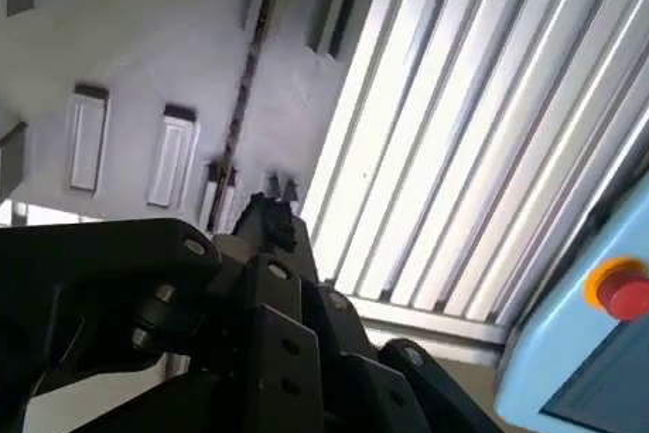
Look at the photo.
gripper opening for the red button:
3 centimeters
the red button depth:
31 centimeters
